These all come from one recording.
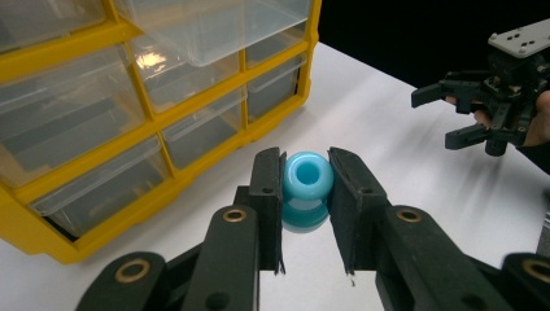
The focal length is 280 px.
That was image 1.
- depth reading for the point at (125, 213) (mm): 309
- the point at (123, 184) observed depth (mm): 294
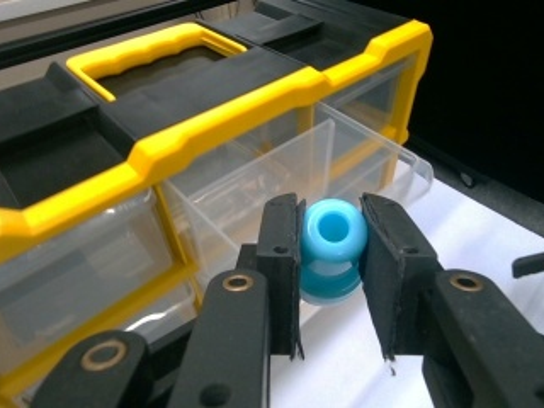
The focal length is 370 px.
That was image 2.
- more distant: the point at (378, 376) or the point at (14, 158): point at (378, 376)
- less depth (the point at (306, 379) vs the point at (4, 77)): point at (306, 379)
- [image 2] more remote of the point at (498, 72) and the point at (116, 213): point at (498, 72)
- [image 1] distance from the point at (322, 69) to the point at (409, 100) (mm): 175
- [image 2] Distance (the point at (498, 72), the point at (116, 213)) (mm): 1351
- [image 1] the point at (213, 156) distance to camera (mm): 372
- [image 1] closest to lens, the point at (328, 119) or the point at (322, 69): point at (328, 119)
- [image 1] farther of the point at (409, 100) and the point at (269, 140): point at (409, 100)
